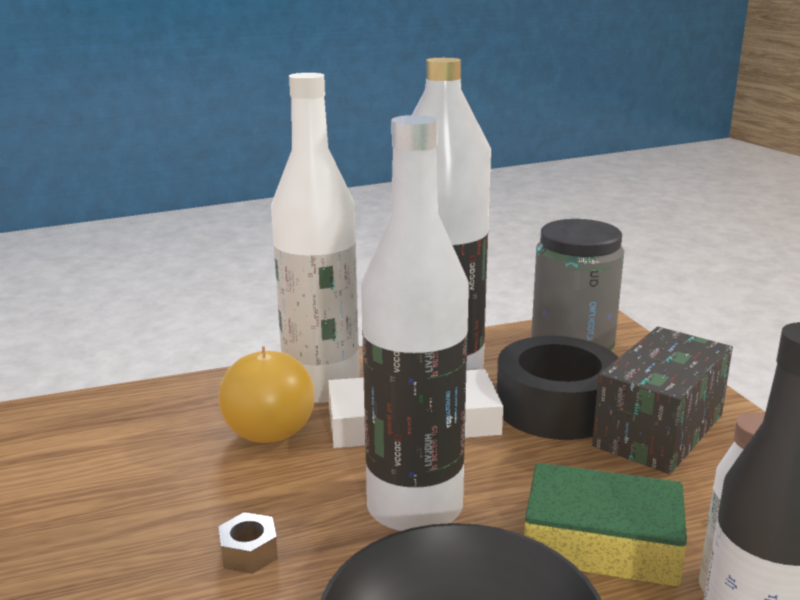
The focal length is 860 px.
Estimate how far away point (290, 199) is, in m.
0.758
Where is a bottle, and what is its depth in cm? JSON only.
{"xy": [315, 248], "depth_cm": 76.6}
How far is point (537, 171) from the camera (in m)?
4.254
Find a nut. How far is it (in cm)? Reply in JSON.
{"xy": [244, 551], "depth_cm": 59.9}
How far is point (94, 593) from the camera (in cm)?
58.9
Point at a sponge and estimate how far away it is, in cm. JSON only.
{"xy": [610, 522], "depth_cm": 59.1}
